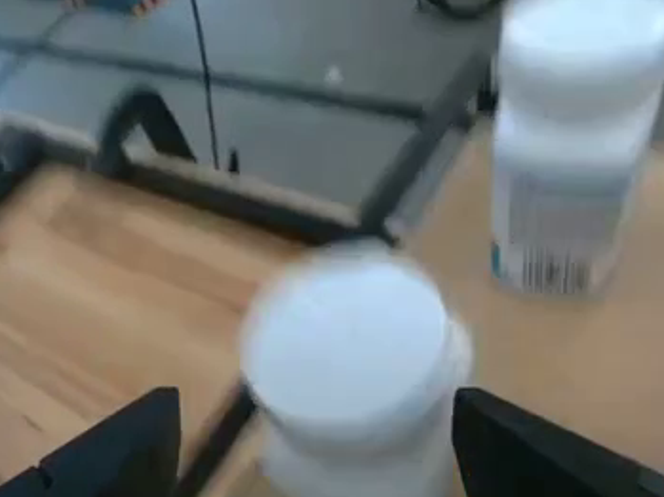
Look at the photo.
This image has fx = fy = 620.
1. How far is the white-capped bottle @ x=351, y=406 from the end effector fingertips?
About 0.005 metres.
